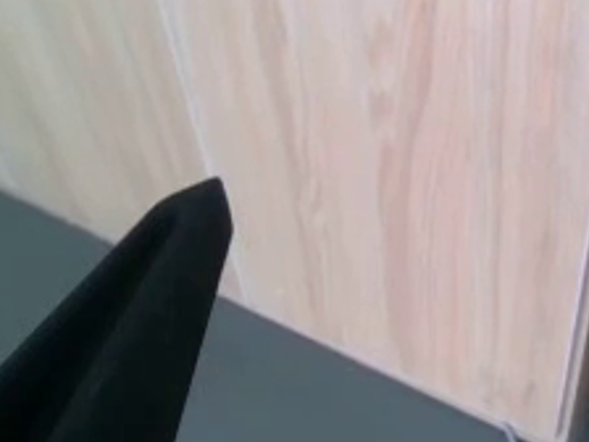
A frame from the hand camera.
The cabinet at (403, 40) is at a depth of 27.6 in.
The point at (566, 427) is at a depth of 37.7 in.
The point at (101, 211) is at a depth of 53.5 in.
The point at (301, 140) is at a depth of 35.1 in.
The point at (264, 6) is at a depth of 31.0 in.
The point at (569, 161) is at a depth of 26.3 in.
